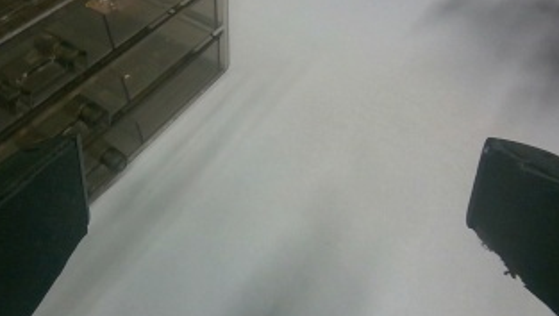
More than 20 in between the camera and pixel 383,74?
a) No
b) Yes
a
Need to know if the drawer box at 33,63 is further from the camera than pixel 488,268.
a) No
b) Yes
a
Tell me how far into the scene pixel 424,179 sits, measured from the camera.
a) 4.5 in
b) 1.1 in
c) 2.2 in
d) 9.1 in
d
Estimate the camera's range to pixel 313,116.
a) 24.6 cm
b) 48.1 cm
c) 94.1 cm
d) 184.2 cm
a
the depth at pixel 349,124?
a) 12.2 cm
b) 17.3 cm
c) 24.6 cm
c
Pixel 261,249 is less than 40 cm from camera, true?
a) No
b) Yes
b
